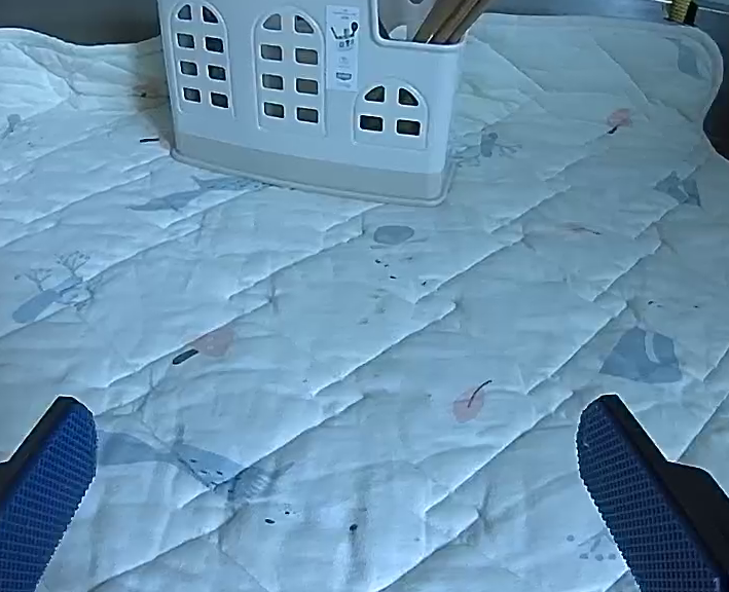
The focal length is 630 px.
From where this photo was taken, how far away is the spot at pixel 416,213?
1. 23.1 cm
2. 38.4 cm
2.
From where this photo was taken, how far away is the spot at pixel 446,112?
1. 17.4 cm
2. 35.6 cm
2.
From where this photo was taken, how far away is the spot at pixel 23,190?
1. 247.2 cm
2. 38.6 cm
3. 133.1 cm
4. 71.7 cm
2.
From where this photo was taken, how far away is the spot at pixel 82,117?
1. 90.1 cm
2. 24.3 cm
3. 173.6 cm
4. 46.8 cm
4.
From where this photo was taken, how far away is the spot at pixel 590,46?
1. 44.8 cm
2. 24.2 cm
1.
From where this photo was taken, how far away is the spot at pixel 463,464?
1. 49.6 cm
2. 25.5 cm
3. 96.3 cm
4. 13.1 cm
2.
